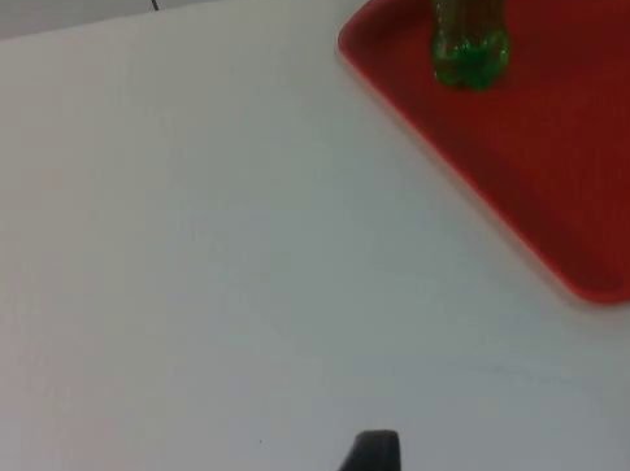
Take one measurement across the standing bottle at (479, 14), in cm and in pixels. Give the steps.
Real size ≈ 5.2 cm
Edge pixels: (433, 14), (504, 14)
Size in pixels = 504 - 433 = 71 px
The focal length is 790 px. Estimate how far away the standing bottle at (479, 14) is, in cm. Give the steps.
Distance = focal length · real size / size in pixels = 790 · 5.2 / 71 = 57.9 cm
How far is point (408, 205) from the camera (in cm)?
54.5
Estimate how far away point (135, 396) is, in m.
0.462
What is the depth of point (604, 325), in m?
0.474
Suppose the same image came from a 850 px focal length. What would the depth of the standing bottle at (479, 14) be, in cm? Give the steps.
Distance = focal length · real size / size in pixels = 850 · 5.2 / 71 = 62.3 cm
